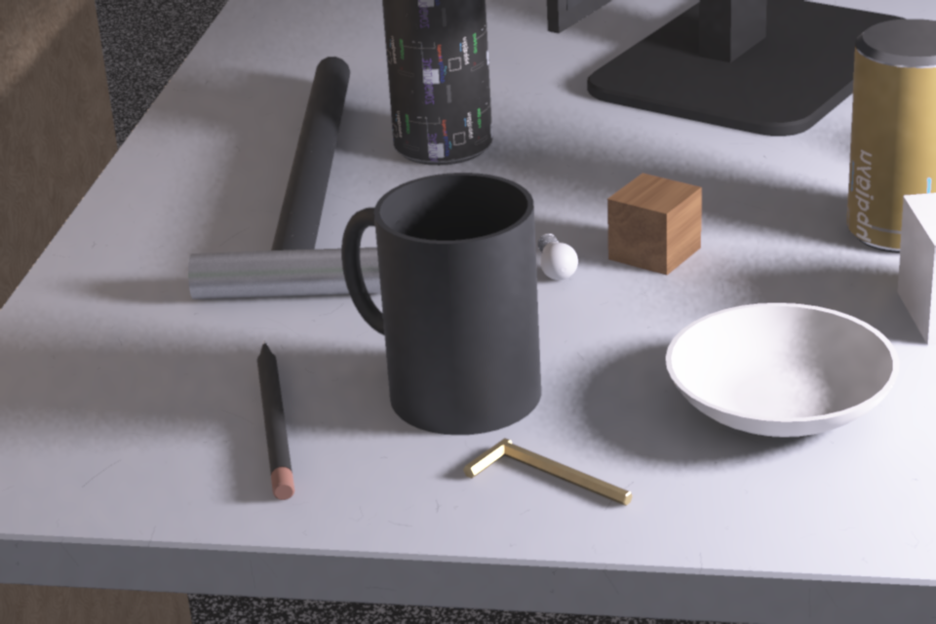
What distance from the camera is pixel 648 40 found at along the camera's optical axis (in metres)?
1.396

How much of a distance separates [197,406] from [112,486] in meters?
0.079

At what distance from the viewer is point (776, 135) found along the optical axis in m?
1.259

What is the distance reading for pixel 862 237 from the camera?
1.117 meters

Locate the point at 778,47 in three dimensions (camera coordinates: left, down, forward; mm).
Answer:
(-222, -189, 1371)

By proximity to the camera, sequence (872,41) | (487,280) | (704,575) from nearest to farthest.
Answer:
(704,575), (487,280), (872,41)

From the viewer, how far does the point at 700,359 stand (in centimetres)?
99.5

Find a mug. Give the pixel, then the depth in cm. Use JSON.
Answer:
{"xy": [453, 299], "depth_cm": 93.0}

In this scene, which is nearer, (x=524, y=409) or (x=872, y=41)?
(x=524, y=409)

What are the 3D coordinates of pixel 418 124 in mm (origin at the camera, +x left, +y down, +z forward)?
(32, -121, 1235)

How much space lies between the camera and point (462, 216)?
0.992 meters

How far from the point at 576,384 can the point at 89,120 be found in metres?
0.849

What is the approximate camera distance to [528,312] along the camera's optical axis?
0.956 m

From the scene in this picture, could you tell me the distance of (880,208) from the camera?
1.098 meters

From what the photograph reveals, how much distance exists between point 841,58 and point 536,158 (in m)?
0.249

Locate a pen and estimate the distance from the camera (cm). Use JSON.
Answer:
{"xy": [275, 425], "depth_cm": 96.5}

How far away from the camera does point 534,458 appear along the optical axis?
0.935 meters

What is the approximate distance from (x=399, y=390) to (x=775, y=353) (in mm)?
200

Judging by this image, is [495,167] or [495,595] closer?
[495,595]
